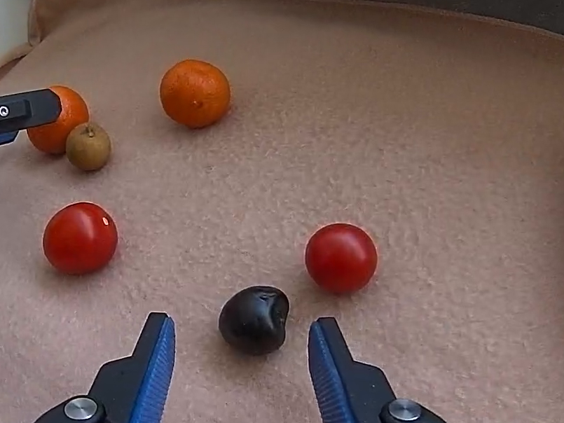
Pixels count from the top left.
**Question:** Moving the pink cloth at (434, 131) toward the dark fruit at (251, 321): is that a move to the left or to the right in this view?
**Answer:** Left

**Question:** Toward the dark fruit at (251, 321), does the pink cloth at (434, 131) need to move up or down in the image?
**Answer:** Down

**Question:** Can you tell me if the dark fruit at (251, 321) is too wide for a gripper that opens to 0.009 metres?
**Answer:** Yes

